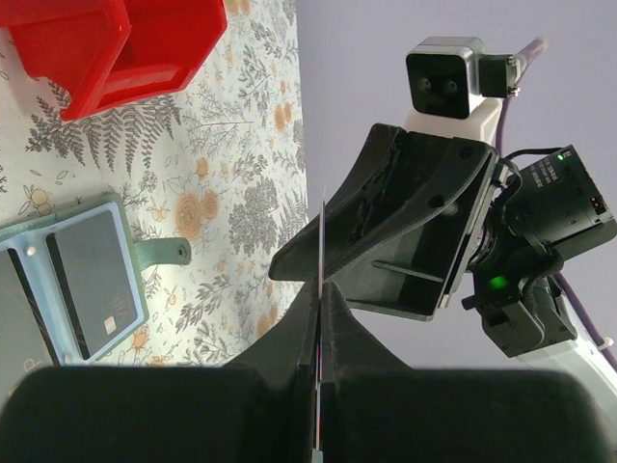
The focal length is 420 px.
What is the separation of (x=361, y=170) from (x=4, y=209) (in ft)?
0.648

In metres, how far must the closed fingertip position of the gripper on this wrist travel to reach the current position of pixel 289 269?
0.064

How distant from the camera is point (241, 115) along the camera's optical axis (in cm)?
50.2

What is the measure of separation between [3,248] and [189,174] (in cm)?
19.2

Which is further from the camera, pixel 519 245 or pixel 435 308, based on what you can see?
pixel 519 245

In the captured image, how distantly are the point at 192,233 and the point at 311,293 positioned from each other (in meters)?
0.293

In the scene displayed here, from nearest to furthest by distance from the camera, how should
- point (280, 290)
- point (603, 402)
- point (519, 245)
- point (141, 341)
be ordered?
point (519, 245), point (141, 341), point (603, 402), point (280, 290)

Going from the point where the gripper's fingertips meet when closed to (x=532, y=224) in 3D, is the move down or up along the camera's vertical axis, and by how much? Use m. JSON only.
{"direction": "up", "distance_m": 0.025}

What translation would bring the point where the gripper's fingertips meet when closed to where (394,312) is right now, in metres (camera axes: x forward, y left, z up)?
(0.063, -0.040, -0.021)

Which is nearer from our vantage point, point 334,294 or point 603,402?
point 334,294

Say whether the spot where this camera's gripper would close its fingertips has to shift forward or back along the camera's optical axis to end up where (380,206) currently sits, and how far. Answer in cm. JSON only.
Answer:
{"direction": "forward", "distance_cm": 10.0}

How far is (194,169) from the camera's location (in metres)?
0.405

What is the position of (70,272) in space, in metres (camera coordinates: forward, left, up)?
(0.256, 0.144, -0.025)

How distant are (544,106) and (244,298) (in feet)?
1.831

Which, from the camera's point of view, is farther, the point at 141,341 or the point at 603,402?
the point at 603,402

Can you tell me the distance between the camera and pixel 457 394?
32 millimetres

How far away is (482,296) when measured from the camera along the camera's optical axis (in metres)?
0.315

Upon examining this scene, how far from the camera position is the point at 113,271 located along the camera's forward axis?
11.37 inches

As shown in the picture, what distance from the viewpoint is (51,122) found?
0.844 ft

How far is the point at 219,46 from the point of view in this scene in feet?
1.475

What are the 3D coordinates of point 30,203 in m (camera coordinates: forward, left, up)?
(0.243, 0.159, 0.016)

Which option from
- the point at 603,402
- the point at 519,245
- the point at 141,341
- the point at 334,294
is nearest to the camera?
the point at 334,294

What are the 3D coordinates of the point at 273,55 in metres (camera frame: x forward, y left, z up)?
(0.597, 0.050, 0.252)

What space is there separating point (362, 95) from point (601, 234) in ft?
1.745

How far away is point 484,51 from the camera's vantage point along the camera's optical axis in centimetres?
23.1

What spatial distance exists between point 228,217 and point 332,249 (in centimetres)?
26.2

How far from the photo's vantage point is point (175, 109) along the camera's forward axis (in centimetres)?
37.6
